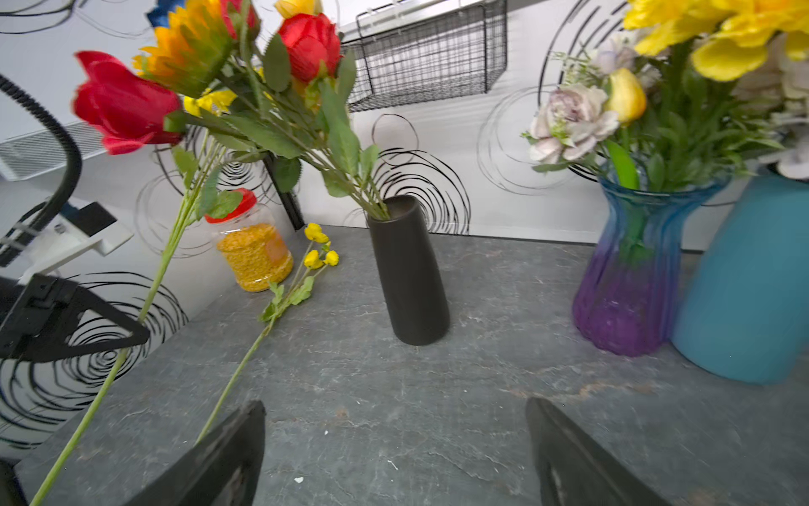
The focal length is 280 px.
With the gripper as reference, the teal vase seen at (714,340) sits to the right.
Distance from the claw tips to the black vase seen at (403,248) is estimated at 27 cm.
From the viewpoint of this photo, the teal vase seen at (714,340) is 31 cm away.
